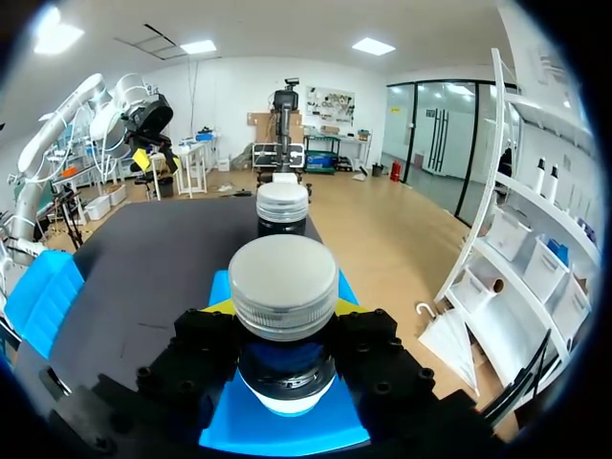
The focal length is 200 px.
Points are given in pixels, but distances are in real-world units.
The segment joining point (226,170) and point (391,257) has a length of 3.3 m.
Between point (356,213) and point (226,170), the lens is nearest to point (356,213).
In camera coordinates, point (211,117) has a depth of 3.5 m.
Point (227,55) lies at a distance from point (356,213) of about 3.9 m.
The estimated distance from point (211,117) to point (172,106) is 1.0 m.
